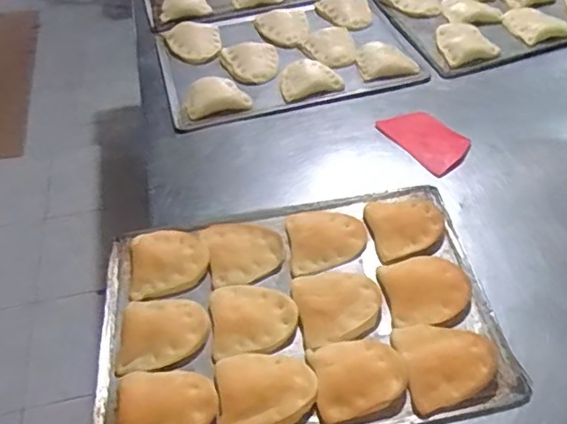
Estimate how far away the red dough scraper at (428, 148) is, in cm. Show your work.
Opposite edges: (378, 120), (445, 175)
True size ≈ 13.8 cm
Size in pixels = √((445 - 378)² + (175 - 120)²) = 87 px
Focal length ≈ 560 px
Distance from the camera = focal length · true size / size in pixels = 560 · 13.8 / 87 = 88.8 cm
